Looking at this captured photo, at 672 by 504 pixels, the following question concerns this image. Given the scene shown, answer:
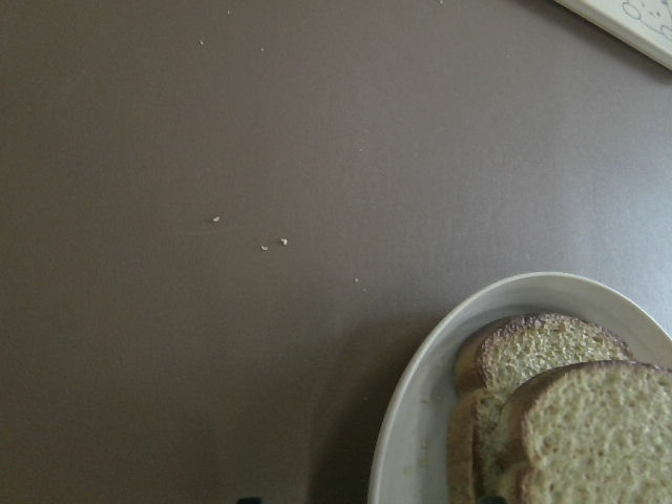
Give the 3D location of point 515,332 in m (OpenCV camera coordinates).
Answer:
(0.076, 0.033, 0.207)

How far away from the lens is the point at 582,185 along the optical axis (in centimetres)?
28.5

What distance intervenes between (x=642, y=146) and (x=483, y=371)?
8.80 inches

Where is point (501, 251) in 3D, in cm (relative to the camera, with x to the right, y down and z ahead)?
(8.3, -0.2, 24.6)

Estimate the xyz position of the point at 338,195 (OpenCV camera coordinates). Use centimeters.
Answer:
(0.1, -2.6, 21.6)

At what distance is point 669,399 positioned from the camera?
0.19 m

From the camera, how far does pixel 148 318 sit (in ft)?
0.56

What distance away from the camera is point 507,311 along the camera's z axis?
222 mm

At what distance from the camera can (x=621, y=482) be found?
173mm

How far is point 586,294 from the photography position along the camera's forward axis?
0.750 feet

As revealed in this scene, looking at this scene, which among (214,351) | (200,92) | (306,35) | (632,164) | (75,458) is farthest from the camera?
(632,164)

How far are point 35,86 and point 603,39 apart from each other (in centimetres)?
34.3

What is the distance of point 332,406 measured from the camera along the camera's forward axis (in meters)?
0.19

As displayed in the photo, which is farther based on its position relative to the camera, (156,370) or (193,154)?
(193,154)

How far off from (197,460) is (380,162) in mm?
147

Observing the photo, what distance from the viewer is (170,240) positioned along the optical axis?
0.18m

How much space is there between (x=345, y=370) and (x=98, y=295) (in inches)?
3.77

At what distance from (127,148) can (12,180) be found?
0.04 meters

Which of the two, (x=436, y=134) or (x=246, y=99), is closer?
(x=246, y=99)

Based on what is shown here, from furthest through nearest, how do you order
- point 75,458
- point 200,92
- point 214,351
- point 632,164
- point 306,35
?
point 632,164
point 306,35
point 200,92
point 214,351
point 75,458

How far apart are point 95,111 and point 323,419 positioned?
145 mm

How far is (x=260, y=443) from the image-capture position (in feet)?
0.58

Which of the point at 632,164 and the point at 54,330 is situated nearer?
the point at 54,330
